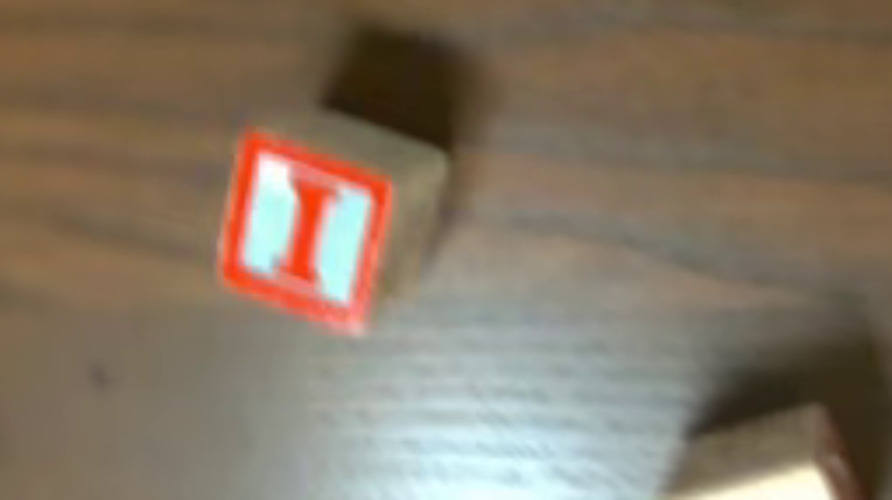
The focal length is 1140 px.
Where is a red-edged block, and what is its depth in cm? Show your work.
Pixel: (334, 194)
Edge pixels: (298, 313), (354, 125)
Size in the image = √((354 − 298)² + (313 − 125)²) = 196 px
Actual size ≈ 3.7 cm
Distance from the camera = focal length × actual size / size in the image = 1140 × 3.7 / 196 = 21.5 cm
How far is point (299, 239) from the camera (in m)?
0.20
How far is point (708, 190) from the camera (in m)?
0.21
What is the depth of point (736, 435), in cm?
22.2
